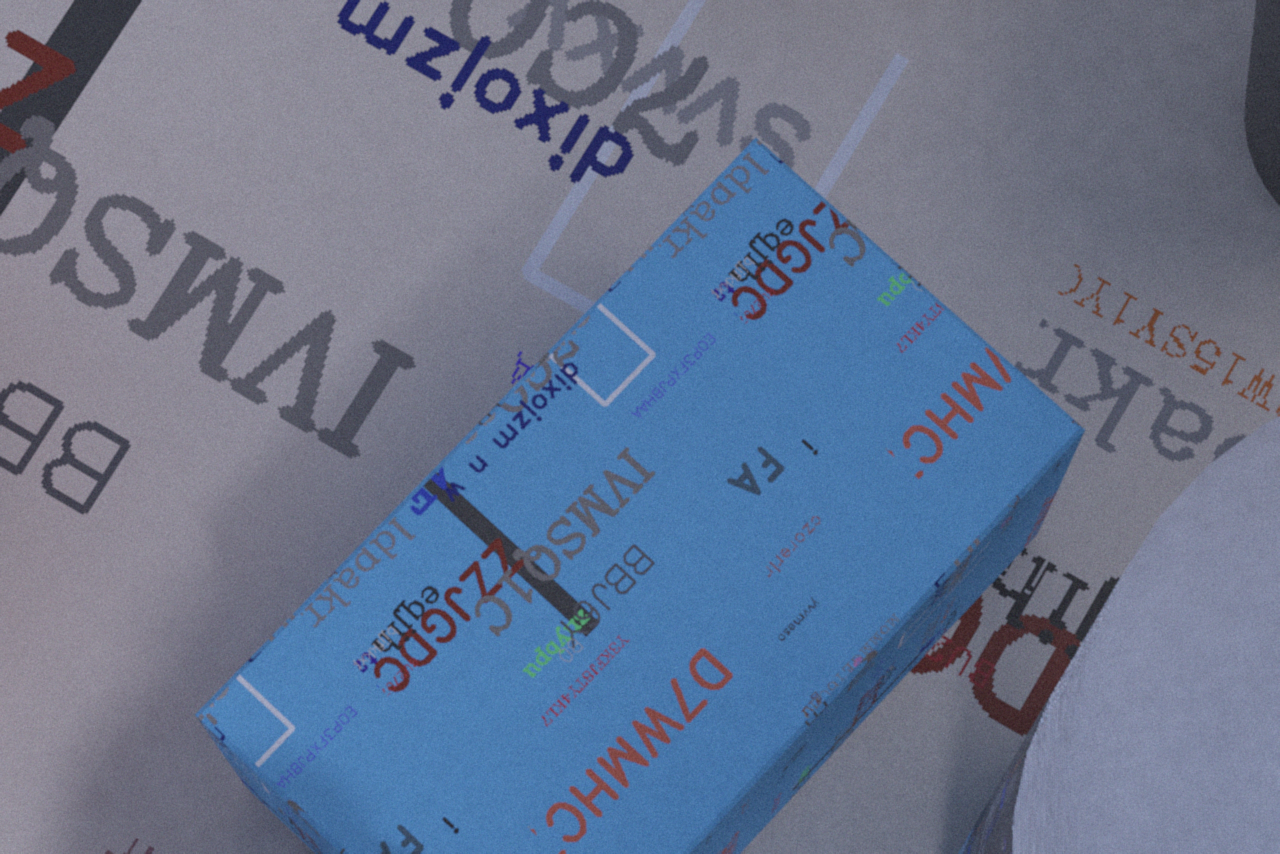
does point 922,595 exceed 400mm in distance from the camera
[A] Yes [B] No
A
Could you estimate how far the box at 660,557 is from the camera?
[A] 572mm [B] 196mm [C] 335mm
A
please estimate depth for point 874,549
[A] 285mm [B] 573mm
B
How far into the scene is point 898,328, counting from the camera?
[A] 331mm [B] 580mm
B
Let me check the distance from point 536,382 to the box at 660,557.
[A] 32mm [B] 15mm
A
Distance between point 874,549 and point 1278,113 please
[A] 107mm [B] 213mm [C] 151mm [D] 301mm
A
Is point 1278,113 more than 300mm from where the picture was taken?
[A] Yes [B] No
A
